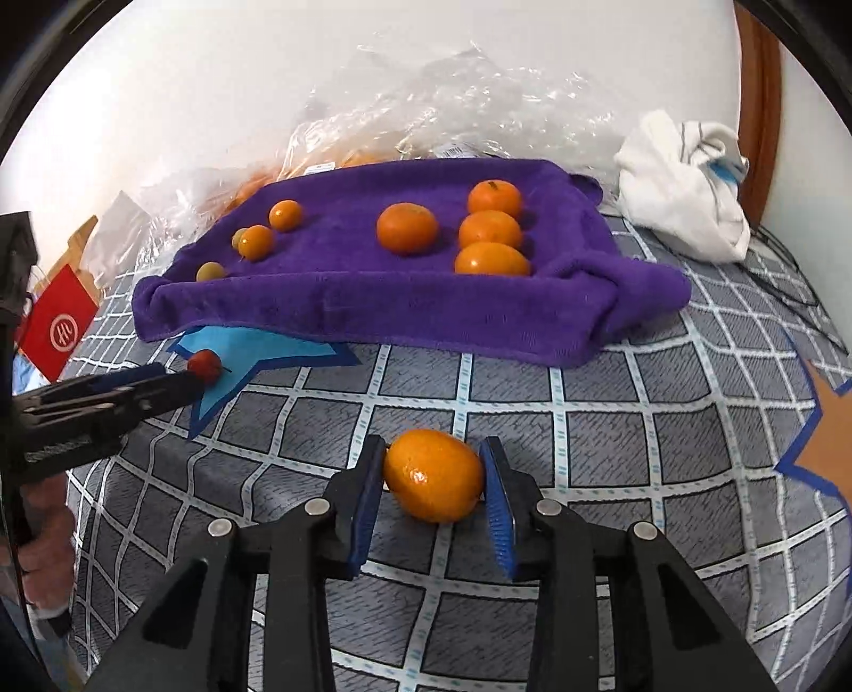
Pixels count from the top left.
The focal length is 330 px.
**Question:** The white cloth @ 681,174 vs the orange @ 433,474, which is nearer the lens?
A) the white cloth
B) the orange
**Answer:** B

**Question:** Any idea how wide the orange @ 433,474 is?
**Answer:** 35 mm

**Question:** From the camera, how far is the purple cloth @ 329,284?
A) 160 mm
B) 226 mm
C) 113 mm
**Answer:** A

